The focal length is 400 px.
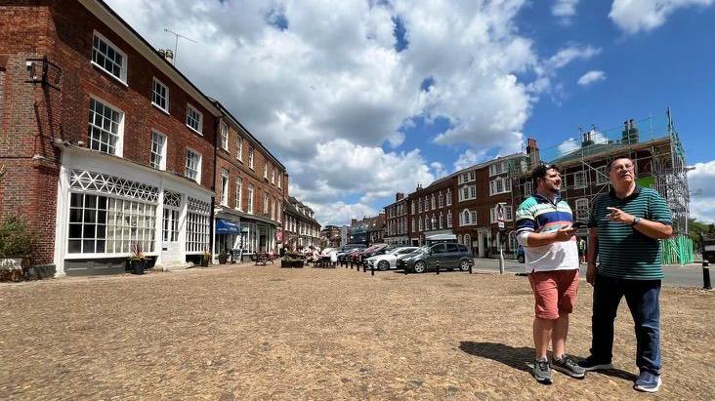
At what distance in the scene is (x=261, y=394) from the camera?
316 centimetres

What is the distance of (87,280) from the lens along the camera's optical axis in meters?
11.3

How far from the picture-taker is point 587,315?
6.64m

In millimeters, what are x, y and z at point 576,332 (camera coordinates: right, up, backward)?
(2976, -1789, -5363)

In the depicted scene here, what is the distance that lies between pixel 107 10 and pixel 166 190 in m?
7.10

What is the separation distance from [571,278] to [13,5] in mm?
16145

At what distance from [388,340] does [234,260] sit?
2300cm

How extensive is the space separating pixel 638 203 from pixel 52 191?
14.1 metres

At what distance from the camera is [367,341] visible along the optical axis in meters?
4.78

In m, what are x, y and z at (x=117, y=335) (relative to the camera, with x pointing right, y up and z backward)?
(-3.09, -1.74, -5.09)

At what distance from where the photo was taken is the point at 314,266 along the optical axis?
24.8 meters

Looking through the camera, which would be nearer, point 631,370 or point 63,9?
point 631,370

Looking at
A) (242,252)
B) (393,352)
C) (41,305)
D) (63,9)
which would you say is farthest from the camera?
(242,252)

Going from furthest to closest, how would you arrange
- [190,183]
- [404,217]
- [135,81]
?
[404,217] → [190,183] → [135,81]

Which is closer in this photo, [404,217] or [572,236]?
[572,236]

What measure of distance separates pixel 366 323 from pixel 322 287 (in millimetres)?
5422

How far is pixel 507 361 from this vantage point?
3988 mm

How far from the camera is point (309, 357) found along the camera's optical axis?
13.6ft

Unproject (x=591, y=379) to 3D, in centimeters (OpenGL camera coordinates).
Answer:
(208, -159, -352)

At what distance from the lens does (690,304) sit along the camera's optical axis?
783cm

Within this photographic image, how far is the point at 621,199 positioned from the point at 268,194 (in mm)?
35317

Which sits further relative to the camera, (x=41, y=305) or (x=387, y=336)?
(x=41, y=305)

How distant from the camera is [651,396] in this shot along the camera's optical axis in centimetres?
315
